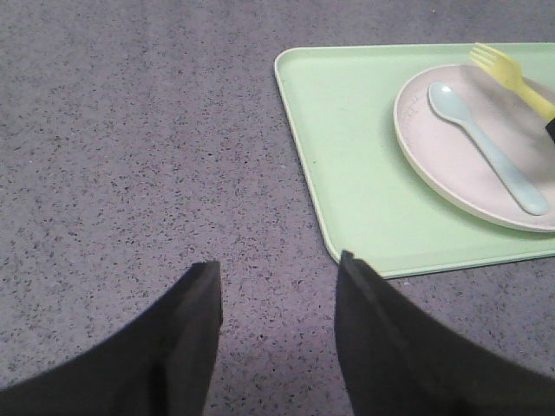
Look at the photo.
Where along the depth axis is the spot at column 163, row 106, counting from the camera?
39.1 cm
So how far away from us is the spot at column 392, row 192 in this picture?
35.5 cm
Let me check the distance from the spot at column 32, row 250 to the spot at column 380, row 92.
33.6 cm
At what distance from the camera does the spot at column 32, row 250 appear?
29.1 cm
Can you estimate how far the spot at column 507, row 151 is from the spot at column 437, row 188?
10.9 cm
distance camera the spot at column 388, row 157
37.9 cm
quick q: the spot at column 507, row 151 under 72 cm from the cam? Answer yes or no.
yes
Along the viewing direction, how far away is the spot at column 437, row 188?
33.4 cm
